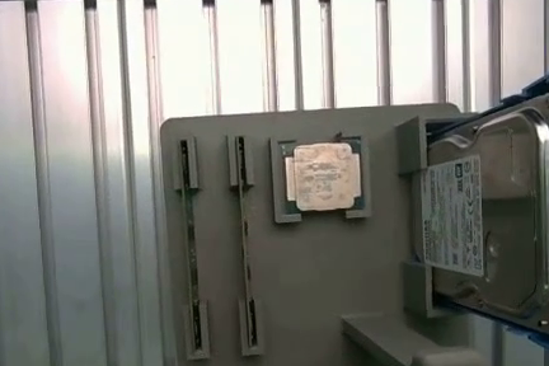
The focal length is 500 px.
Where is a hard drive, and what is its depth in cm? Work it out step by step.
Pixel: (506, 233)
Endpoints: (506, 107), (510, 323)
Size in pixels = √((510 − 506)² + (323 − 107)²) = 216 px
True size ≈ 10.2 cm
Distance = focal length × true size / size in pixels = 500 × 10.2 / 216 = 23.6 cm
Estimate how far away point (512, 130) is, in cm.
21.9
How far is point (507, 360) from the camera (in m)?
0.365
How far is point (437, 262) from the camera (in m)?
0.302
